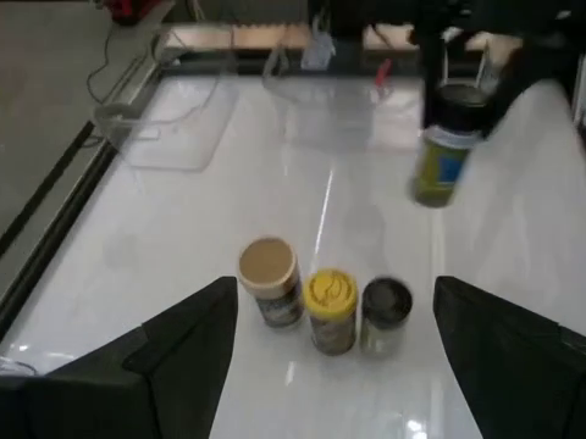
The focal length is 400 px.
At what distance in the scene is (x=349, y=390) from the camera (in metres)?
0.40

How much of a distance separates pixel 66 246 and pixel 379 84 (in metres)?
0.56

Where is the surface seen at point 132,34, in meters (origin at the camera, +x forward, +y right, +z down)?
(2.864, -1.155, -1.332)

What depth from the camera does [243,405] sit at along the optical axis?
1.336 feet

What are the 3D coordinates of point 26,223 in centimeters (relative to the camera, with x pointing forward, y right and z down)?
(183.2, -122.9, 2.0)

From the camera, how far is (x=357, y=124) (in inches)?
25.35

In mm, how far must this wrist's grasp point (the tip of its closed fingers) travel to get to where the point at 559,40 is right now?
265

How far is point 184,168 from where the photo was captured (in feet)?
2.07

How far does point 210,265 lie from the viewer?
51.6cm

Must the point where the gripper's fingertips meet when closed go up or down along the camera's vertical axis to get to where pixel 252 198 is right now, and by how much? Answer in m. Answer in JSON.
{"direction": "up", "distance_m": 0.051}

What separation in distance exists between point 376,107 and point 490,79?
0.17m

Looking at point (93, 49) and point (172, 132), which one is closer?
point (172, 132)

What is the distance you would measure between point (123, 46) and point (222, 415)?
2.96m

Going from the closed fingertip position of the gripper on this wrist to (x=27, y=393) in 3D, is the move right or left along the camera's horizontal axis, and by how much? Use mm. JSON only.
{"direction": "left", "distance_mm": 37}

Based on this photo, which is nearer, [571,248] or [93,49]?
[571,248]

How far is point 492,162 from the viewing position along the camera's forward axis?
22.20 inches

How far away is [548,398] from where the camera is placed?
63 millimetres

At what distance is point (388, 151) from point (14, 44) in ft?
11.27

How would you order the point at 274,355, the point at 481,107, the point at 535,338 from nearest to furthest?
1. the point at 535,338
2. the point at 481,107
3. the point at 274,355

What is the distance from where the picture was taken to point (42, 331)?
488 mm

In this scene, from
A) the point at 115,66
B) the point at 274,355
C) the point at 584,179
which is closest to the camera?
the point at 274,355

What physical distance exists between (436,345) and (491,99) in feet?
0.84

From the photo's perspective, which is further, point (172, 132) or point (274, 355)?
point (172, 132)

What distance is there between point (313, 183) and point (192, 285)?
0.728 feet

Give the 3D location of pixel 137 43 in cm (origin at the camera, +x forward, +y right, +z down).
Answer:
(277.3, -108.4, -123.0)

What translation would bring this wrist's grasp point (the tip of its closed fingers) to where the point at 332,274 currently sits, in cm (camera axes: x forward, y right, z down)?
(25.4, 2.4, 3.1)

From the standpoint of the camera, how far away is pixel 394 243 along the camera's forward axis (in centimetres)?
50.2
